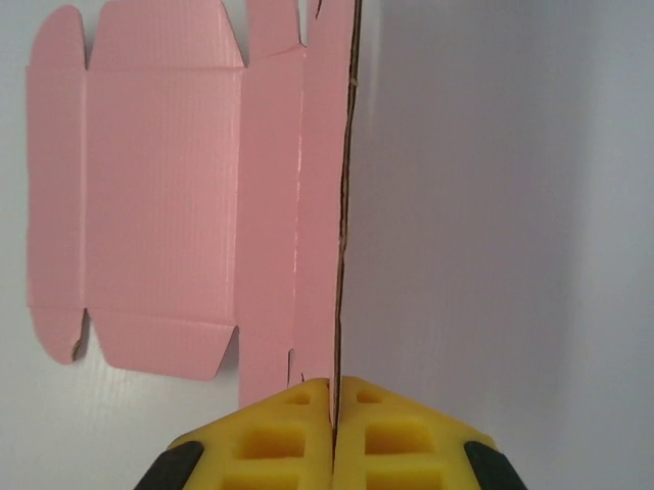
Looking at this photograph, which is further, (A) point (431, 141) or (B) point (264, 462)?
(A) point (431, 141)

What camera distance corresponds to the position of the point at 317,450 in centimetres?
6.4

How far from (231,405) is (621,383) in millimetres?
236

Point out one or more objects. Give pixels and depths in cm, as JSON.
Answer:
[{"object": "paper box", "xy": [165, 204], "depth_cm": 23.7}]

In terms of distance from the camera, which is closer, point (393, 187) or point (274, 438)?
point (274, 438)

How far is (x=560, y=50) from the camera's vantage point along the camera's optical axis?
24.5cm

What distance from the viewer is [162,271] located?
0.791 feet

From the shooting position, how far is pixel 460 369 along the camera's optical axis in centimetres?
24.1

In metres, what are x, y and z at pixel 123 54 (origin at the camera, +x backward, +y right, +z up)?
(-0.236, -0.123, 0.114)

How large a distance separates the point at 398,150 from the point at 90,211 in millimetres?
195

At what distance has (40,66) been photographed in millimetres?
247

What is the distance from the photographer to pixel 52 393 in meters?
0.241

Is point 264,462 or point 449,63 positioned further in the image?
point 449,63

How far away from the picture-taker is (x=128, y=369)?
0.240 m

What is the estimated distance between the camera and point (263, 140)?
219 mm

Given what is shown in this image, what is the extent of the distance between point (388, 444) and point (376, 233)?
7.03 inches

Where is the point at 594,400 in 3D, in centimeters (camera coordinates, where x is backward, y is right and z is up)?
(-23.9, 16.1, -9.5)

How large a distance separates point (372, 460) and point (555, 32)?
28.1 cm
